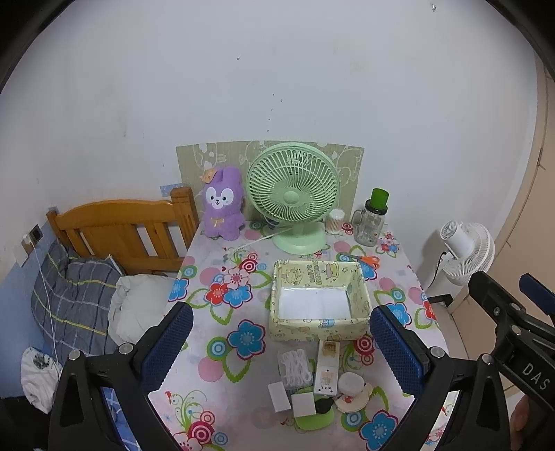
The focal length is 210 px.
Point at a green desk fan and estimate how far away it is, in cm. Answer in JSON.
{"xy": [291, 184], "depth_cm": 44.0}
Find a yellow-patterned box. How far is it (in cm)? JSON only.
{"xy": [309, 274], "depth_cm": 49.1}
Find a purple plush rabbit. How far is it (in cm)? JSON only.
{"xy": [222, 218], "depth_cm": 62.9}
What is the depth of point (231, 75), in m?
0.442
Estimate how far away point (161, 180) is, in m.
0.643
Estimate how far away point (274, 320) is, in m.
0.357
